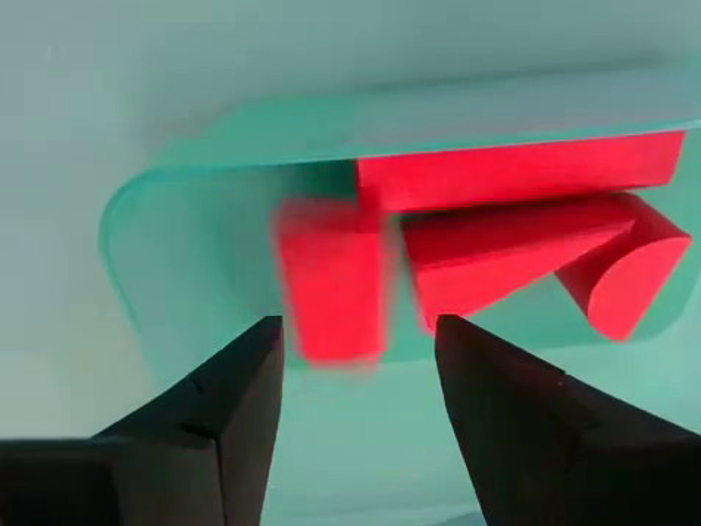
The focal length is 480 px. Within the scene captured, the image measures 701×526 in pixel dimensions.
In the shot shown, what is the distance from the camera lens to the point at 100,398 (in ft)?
0.63

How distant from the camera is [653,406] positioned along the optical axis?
21.4cm

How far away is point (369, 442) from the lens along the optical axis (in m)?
0.22

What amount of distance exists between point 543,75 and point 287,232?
0.09m

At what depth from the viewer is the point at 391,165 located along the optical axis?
11.7 cm

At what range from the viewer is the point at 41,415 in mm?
195

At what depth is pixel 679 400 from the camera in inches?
8.41

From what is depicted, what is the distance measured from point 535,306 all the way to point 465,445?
0.342 ft

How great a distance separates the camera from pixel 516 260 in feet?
0.44

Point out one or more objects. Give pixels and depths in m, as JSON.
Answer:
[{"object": "teal tray", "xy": [177, 232], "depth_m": 0.157}]

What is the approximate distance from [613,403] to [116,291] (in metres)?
0.15

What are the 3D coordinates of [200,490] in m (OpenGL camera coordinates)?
(-0.016, -0.025, -0.052)

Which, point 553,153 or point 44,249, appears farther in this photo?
point 44,249

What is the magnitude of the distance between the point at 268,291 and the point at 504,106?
98 mm

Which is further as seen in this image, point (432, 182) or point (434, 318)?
point (434, 318)

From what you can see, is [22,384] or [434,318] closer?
[434,318]

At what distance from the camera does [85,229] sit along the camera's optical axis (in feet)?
0.51

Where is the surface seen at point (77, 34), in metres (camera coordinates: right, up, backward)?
(-0.074, 0.062, -0.125)
